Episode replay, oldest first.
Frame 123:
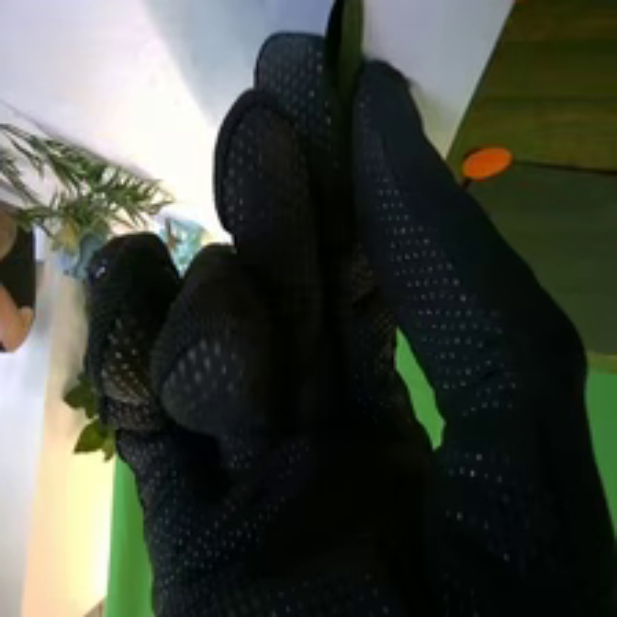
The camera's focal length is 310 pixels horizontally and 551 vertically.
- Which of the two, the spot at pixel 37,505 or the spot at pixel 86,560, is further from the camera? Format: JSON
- {"estimate": "spot at pixel 86,560"}
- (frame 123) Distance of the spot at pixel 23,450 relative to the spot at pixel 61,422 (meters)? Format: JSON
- {"estimate_m": 0.24}
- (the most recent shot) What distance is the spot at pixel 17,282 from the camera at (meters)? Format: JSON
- {"estimate_m": 2.05}
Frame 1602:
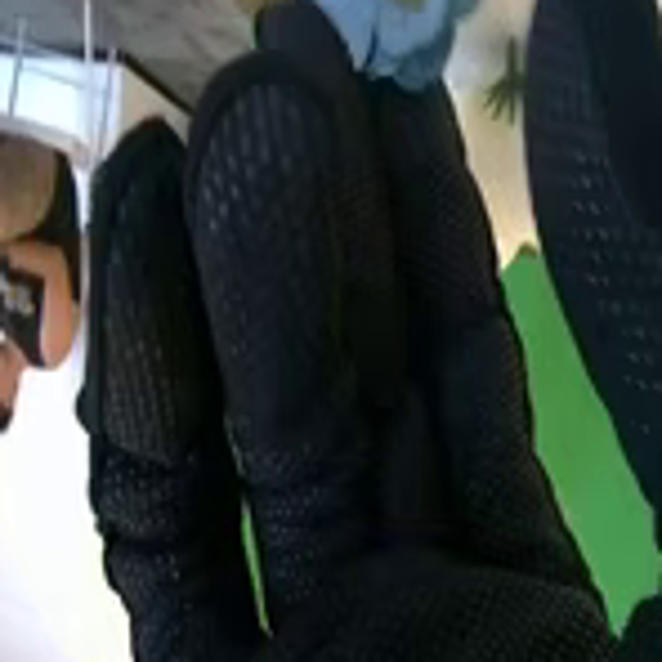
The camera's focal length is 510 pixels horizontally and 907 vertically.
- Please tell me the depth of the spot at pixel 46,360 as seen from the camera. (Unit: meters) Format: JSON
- {"estimate_m": 2.48}
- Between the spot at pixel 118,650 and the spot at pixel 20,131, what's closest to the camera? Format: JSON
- {"estimate": "spot at pixel 20,131"}
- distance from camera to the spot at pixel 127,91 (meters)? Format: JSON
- {"estimate_m": 2.74}
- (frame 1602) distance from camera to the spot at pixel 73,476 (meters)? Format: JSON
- {"estimate_m": 2.70}
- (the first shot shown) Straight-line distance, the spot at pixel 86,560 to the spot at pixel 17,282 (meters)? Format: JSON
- {"estimate_m": 1.53}
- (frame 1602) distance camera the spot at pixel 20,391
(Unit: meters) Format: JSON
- {"estimate_m": 2.78}
